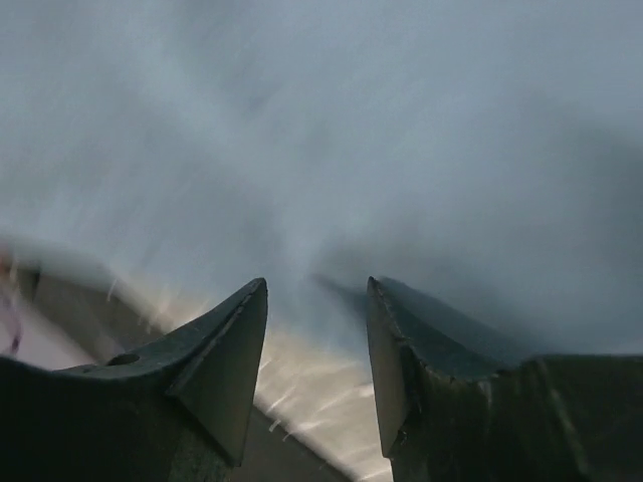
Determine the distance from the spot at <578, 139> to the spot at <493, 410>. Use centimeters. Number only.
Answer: 13
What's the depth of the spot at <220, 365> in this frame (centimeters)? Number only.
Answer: 9
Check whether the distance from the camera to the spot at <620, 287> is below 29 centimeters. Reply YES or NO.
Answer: YES
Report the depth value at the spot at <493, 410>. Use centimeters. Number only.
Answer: 4
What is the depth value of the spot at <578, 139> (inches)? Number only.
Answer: 5
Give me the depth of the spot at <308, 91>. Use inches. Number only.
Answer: 7
